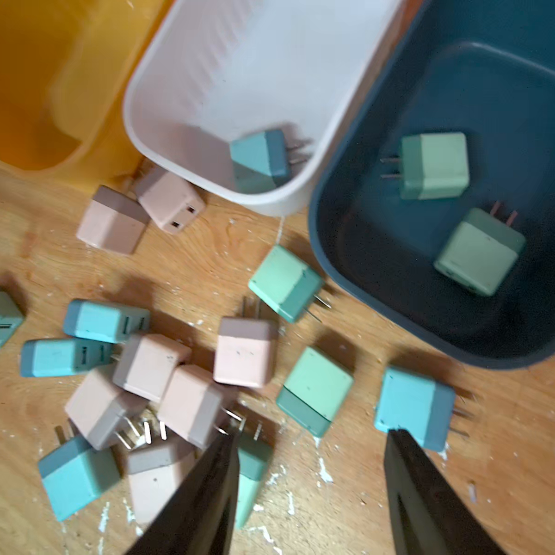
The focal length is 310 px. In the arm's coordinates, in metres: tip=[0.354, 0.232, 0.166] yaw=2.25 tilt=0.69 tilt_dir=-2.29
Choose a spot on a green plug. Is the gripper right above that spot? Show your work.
Green plug: pixel (316, 385)
Spot straight below the gripper: (338, 390)
Error right in the picture: about -0.015 m
Error up in the picture: about 0.003 m
Picture right, in the arm's axes = (cos(yaw), sin(yaw)) = (cos(2.25), sin(2.25)) = (-0.628, 0.778)
Picture up, in the arm's axes = (-sin(yaw), cos(yaw)) = (-0.778, -0.628)
Move = error right * picture right + error up * picture up = -0.015 * (-0.628, 0.778) + 0.003 * (-0.778, -0.628) = (0.007, -0.014) m
Target = tip + move = (0.354, 0.232) + (0.007, -0.014) = (0.361, 0.218) m
Distance to move = sqrt(0.007^2 + (-0.014)^2) = 0.016 m
Lined up (within 0.02 m)? 0.016 < 0.02, so yes
